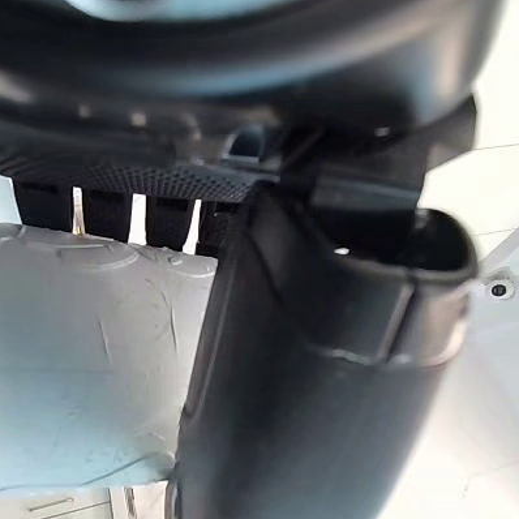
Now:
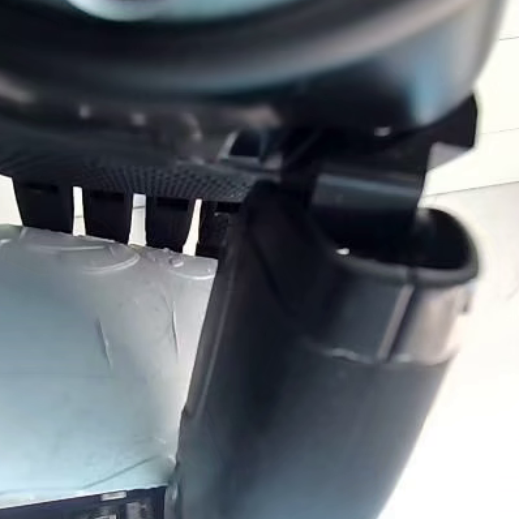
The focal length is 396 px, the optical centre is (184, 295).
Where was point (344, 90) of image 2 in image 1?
on the gripper
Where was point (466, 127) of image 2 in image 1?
on the gripper
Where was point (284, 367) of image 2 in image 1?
on the gripper
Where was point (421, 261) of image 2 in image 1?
on the gripper
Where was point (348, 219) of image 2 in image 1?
on the gripper
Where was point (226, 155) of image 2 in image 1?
on the gripper
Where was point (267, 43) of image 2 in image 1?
on the gripper
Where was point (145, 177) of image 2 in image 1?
on the gripper
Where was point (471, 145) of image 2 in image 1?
on the gripper
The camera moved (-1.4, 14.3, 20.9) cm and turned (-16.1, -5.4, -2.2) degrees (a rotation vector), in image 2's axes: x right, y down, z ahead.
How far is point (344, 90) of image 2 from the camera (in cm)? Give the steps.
Match in image 1: it moves with the camera, so can't triangulate
Depth ≈ 4.9 cm
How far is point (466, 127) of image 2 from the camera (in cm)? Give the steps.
Match in image 1: it moves with the camera, so can't triangulate
Depth ≈ 5.7 cm
